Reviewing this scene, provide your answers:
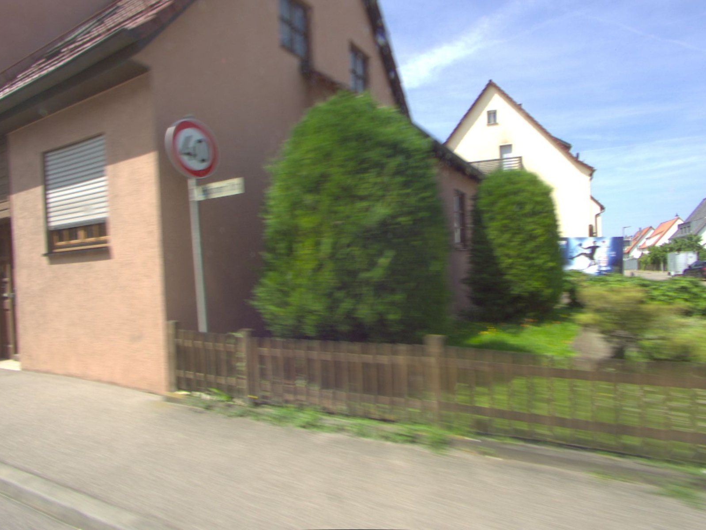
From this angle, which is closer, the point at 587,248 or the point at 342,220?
the point at 342,220

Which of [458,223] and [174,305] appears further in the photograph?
[458,223]

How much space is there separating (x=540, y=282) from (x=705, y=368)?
294cm

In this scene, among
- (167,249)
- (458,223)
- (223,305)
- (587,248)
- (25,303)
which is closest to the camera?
(167,249)

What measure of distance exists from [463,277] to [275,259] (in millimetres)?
6704

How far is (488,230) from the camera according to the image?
8.01m

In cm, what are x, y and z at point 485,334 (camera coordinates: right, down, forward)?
(216, 109, 704)

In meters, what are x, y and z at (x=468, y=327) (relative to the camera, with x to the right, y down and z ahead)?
(2.05, 1.07, 7.67)

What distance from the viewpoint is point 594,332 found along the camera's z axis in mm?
5165

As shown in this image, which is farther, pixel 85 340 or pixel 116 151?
pixel 85 340

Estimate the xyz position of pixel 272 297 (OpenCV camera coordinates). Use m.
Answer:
(-0.84, 0.32, 4.52)

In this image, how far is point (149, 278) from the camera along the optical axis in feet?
15.6

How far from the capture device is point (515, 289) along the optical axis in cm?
778

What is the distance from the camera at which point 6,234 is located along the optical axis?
23.9 ft

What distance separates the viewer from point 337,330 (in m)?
4.28

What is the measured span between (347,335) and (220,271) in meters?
2.01

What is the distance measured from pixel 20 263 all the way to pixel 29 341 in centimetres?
109

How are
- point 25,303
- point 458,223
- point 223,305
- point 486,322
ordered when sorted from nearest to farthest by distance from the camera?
point 223,305, point 25,303, point 486,322, point 458,223

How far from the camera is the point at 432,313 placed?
14.7ft

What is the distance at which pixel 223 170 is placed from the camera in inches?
198

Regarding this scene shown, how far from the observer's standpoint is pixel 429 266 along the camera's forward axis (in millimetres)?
4382

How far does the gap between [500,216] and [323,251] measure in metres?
4.75

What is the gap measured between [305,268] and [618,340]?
3.66 m
